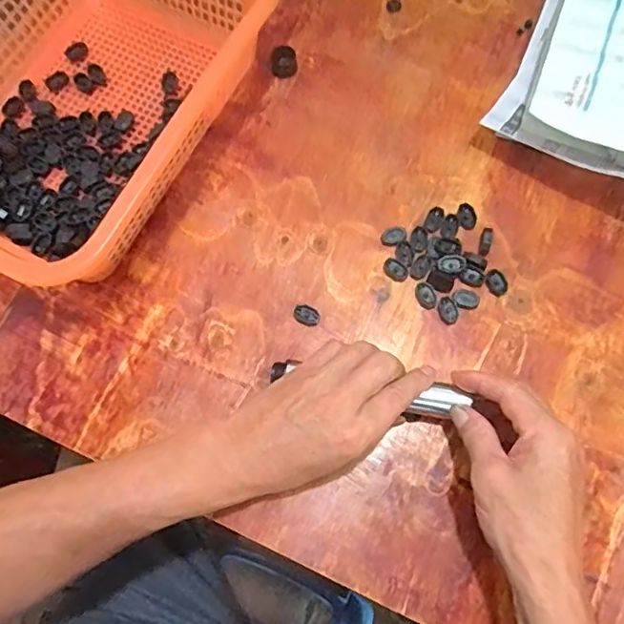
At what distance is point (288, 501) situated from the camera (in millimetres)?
405

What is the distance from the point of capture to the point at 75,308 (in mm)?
459

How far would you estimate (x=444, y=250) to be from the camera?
0.453m

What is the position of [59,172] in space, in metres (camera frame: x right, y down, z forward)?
(-0.228, -0.126, 0.487)

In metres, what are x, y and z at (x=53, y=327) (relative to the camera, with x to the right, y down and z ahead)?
(-0.217, 0.013, 0.454)

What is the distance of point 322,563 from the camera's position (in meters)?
0.390

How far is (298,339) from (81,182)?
243 mm

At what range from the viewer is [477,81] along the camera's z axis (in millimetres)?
515

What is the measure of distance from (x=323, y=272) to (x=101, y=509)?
0.804 ft

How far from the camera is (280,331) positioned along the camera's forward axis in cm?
44.5

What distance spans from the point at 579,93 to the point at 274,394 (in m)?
0.342

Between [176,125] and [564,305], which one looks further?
[564,305]

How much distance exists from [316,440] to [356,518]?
0.092m

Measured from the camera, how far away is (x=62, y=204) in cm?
47.5

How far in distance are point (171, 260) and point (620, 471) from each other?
39.7cm

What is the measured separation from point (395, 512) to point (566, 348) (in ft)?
0.621

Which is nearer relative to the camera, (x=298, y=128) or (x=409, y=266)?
(x=409, y=266)

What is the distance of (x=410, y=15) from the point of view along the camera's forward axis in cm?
53.9

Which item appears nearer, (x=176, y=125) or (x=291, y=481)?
(x=291, y=481)

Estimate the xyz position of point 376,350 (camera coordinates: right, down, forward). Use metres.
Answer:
(0.045, 0.027, 0.375)

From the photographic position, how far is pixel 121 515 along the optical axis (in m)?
0.346

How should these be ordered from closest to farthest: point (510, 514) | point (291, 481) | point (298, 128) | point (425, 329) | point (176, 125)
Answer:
point (510, 514) → point (291, 481) → point (176, 125) → point (425, 329) → point (298, 128)

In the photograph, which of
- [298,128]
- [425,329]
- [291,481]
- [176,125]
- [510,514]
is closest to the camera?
[510,514]
